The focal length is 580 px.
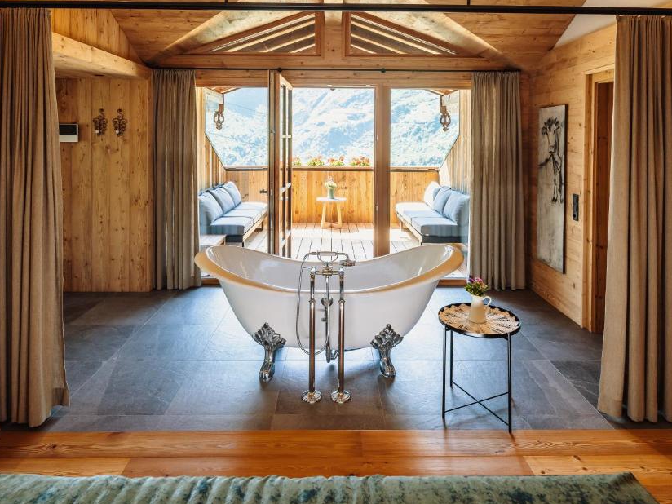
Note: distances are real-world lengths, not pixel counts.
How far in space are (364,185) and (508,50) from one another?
12.6ft

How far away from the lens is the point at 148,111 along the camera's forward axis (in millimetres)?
5891

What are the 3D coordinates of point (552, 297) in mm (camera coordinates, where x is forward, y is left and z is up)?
(5578, -2069, -432)

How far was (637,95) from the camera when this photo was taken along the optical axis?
299 cm

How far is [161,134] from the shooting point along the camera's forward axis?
5.96m

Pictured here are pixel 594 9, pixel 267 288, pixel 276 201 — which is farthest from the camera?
pixel 276 201

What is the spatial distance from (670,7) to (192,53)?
4355mm

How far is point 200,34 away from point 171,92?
654 mm

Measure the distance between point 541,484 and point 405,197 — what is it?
14.7 feet

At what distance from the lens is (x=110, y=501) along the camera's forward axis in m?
2.16

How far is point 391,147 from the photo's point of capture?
250 inches

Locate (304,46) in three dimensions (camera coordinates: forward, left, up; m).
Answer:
(6.10, 0.33, 2.16)

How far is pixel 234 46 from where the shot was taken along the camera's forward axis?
601 cm

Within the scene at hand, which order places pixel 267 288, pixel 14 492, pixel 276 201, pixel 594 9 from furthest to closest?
pixel 276 201
pixel 267 288
pixel 594 9
pixel 14 492

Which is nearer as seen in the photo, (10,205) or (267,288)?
(10,205)

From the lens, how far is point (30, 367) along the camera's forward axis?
2.96m

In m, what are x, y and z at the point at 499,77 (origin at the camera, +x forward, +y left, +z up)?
(6.00, -1.69, 1.80)

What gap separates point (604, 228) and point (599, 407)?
2026mm

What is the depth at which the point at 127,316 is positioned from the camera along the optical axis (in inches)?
203

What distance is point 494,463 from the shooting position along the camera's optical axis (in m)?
2.73

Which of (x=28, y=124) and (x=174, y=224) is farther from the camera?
(x=174, y=224)

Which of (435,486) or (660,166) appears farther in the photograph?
(660,166)

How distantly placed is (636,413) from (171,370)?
2802 mm
